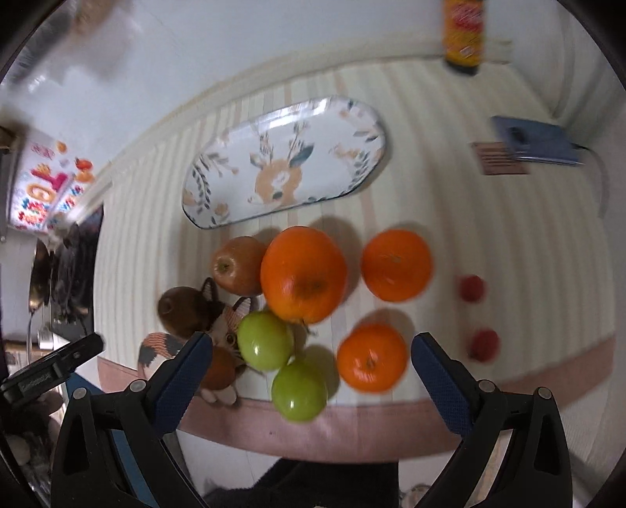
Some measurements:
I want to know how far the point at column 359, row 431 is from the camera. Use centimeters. Looks like 20.6 centimeters.
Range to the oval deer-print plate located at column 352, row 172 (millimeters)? Around 250 millimeters.
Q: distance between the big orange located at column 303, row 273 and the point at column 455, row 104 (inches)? Just about 12.3 inches.
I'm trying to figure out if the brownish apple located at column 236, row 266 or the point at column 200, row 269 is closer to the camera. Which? It looks like the brownish apple located at column 236, row 266 is nearer.
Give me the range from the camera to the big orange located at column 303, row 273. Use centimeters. It's roughly 18.8 centimeters from the lens.
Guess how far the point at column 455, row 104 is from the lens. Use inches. Around 9.3 inches.
